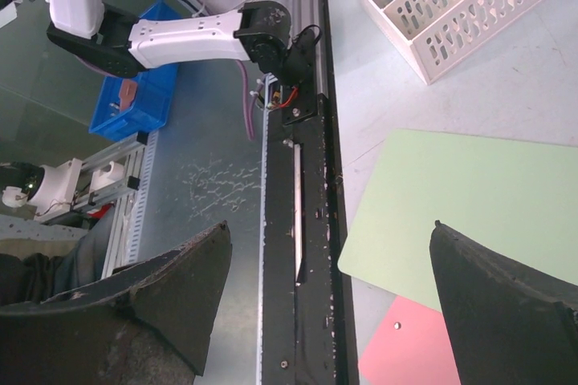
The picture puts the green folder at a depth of 14.2 inches.
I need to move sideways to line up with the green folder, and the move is 9.4 inches to the right.
